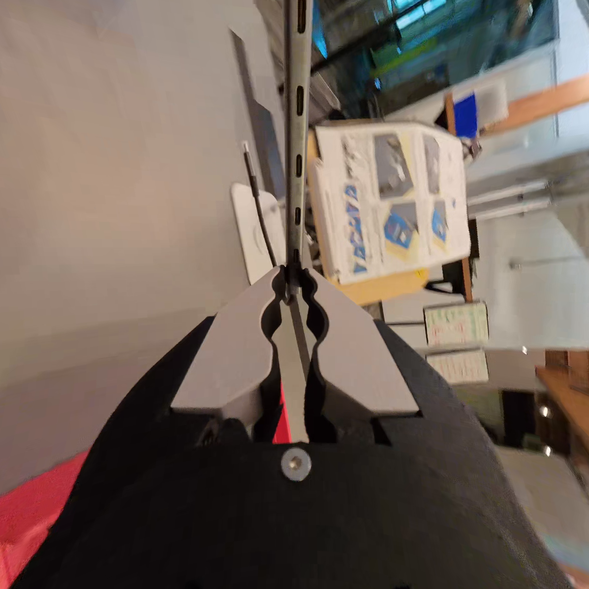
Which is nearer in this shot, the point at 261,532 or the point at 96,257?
the point at 261,532

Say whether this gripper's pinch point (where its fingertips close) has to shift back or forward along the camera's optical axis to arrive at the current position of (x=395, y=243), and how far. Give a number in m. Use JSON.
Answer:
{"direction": "forward", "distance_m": 0.341}

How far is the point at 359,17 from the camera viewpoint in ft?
10.18

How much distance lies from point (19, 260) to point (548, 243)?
5107mm

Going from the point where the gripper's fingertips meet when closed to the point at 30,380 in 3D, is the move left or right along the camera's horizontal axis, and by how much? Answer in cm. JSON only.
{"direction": "left", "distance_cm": 24.1}

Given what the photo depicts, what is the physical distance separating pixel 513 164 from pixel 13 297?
14.286 feet

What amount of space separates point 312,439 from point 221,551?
628 mm

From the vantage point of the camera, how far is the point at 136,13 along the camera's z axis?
1.162ft

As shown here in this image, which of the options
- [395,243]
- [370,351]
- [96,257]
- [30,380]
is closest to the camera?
[370,351]

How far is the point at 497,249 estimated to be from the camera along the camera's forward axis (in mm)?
3769

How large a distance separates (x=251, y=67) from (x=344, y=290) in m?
0.59

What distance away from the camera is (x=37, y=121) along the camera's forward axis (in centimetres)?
24.9

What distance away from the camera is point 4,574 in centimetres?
17.0

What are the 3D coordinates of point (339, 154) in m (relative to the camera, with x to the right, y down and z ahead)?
(0.081, -0.255, 0.449)

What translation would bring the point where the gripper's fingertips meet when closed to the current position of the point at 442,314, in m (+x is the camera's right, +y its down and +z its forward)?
(0.863, 0.131, 1.289)

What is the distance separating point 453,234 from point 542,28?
4.67 m

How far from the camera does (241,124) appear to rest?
21.33 inches

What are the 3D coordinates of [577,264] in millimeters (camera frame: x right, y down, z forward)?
(3914, -418, 3421)

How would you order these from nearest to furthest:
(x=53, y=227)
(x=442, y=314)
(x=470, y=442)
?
(x=470, y=442) < (x=53, y=227) < (x=442, y=314)

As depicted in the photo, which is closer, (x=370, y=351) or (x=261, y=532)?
(x=261, y=532)

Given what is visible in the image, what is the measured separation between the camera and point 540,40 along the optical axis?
3046mm

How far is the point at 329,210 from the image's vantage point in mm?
444

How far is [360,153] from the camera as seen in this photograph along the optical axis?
18.15 inches

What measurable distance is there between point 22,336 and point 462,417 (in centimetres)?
33.2

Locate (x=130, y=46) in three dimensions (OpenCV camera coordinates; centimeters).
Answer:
(-22.7, -34.4, 34.3)

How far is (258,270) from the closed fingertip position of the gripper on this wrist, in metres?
0.39

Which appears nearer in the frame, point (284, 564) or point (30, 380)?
point (284, 564)
